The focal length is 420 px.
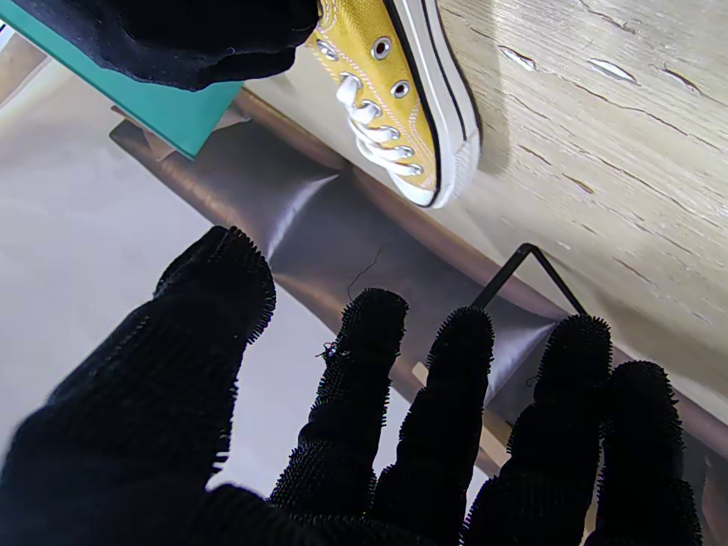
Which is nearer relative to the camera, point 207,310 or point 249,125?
point 207,310

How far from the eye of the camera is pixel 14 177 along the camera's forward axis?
735 mm

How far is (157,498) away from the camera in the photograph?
0.053 meters

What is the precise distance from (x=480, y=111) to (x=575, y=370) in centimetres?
18.8

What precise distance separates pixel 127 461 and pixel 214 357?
0.059 feet

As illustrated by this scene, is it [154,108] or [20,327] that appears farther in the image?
[20,327]

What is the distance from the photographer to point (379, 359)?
0.121m

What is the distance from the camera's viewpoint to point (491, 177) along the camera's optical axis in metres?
0.321

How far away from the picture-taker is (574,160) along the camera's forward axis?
0.219m

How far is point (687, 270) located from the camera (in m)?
0.221

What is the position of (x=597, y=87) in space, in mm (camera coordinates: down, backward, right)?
(-75, -163, 95)

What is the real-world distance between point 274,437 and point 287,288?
218 millimetres

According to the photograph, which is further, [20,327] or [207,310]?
[20,327]

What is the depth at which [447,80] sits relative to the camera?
0.719 ft

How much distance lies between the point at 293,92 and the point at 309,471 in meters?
0.552

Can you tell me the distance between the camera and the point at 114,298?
28.19 inches

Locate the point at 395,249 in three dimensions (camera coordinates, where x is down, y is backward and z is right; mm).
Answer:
(-33, -609, 48)
